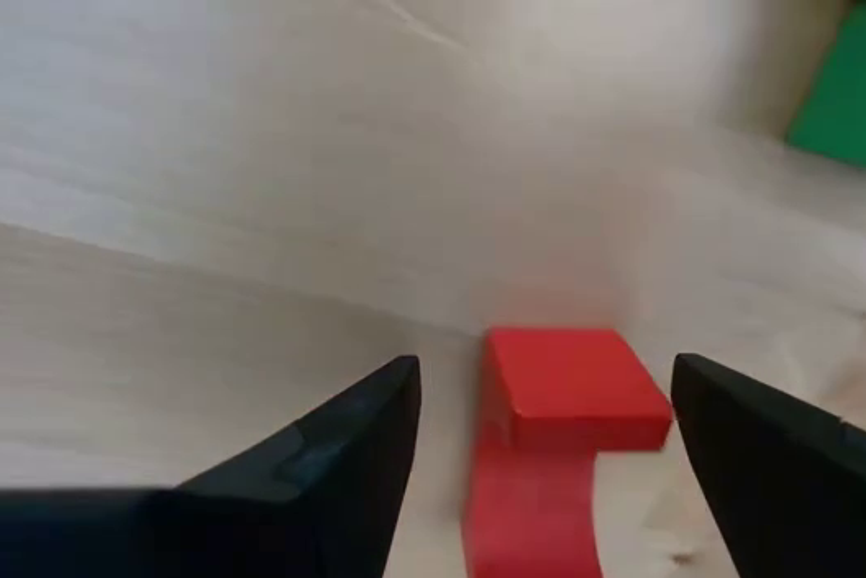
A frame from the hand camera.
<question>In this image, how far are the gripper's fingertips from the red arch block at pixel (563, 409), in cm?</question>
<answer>1.5 cm</answer>
